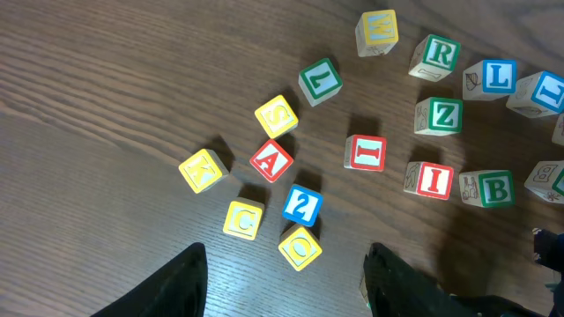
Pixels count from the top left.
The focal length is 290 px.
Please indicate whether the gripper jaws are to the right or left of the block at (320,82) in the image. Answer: left
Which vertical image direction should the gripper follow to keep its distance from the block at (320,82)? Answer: down
